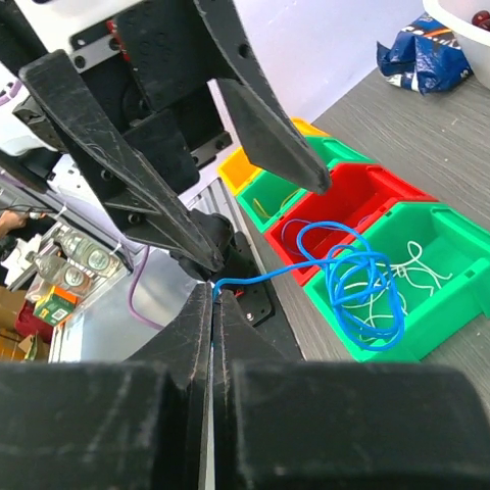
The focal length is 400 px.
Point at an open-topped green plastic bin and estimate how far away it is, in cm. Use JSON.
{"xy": [475, 265], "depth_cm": 33.7}
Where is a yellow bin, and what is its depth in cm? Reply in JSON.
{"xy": [236, 170], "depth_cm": 73.2}
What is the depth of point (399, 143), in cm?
57.9
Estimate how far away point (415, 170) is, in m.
0.532
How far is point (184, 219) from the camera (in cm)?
17.9
